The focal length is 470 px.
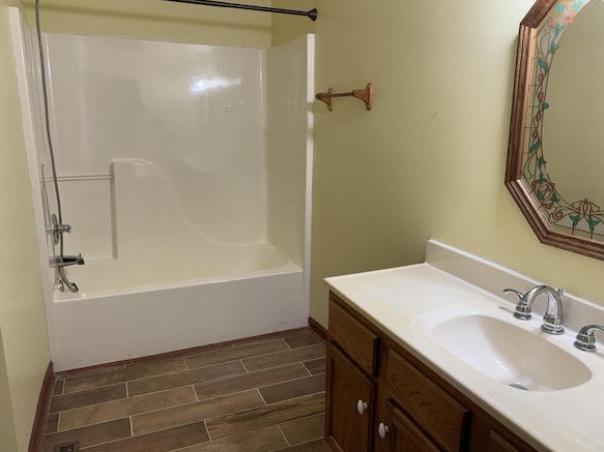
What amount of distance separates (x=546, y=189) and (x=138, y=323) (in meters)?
2.18

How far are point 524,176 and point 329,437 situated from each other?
3.90 ft

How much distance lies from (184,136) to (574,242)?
8.57 feet

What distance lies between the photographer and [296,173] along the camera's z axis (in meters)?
3.05

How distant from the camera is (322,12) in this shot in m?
2.62

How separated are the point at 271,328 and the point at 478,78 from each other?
1.98 m

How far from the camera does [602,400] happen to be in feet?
3.33

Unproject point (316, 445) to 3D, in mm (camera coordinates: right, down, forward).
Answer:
(62, 940, 2041)

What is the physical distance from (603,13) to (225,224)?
273 centimetres

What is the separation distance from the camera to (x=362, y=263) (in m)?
2.43

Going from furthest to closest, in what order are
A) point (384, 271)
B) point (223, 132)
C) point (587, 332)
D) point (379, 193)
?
1. point (223, 132)
2. point (379, 193)
3. point (384, 271)
4. point (587, 332)

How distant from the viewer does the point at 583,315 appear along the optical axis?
130 cm

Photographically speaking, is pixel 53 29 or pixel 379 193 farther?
pixel 53 29

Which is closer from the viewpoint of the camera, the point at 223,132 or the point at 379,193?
the point at 379,193

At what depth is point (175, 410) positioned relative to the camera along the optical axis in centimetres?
227

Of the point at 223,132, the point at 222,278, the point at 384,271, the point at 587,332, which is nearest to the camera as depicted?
the point at 587,332

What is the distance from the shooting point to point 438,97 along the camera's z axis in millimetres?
1808

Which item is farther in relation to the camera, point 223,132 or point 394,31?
point 223,132

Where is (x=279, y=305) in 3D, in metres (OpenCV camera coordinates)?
(-0.14, 0.51, 3.01)

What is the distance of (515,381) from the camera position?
1.34 m

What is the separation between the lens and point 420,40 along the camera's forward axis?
1.89 meters

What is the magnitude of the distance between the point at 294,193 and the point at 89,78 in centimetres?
149

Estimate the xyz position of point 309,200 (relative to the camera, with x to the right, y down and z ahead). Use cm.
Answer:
(5, -16, 294)
